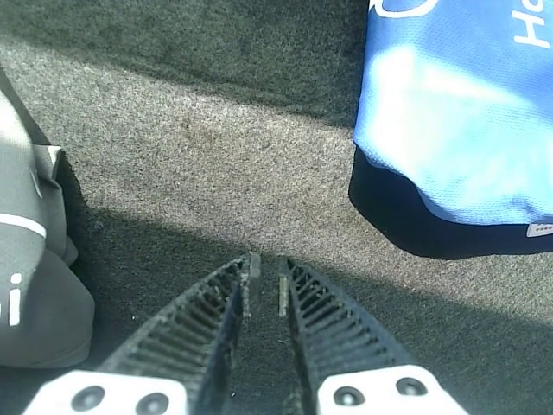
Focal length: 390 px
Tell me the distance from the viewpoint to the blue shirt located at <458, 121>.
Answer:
I'd estimate 17.4 centimeters.
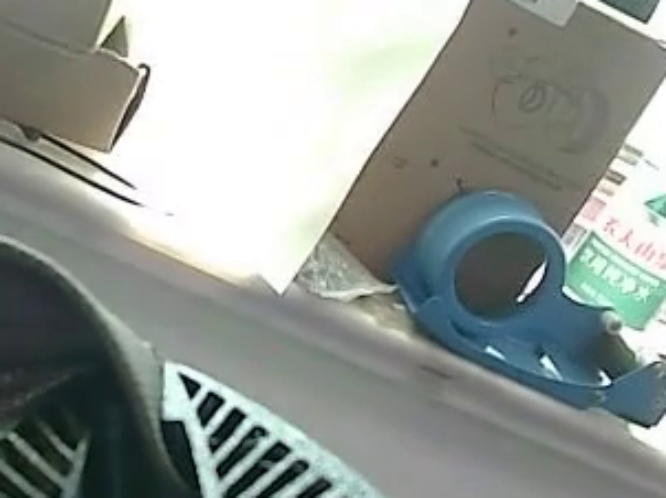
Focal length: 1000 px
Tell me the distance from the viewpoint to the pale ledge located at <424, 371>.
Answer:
I'd estimate 58.1 centimeters.
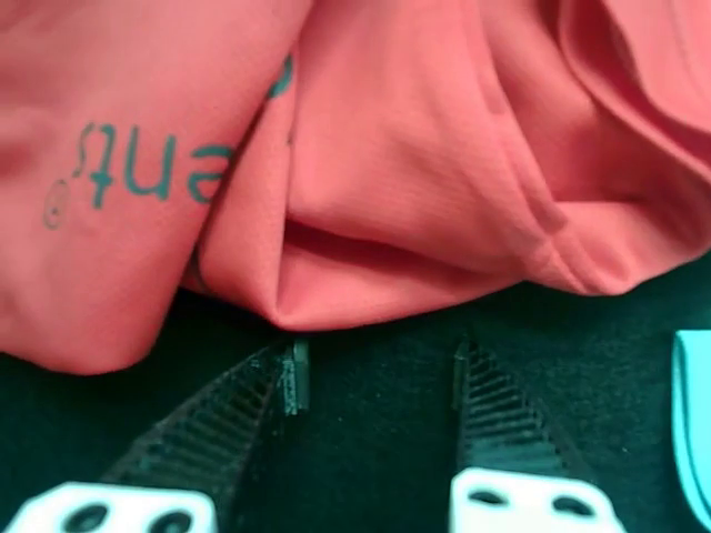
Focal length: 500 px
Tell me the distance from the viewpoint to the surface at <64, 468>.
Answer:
I'd estimate 14.6 centimeters.
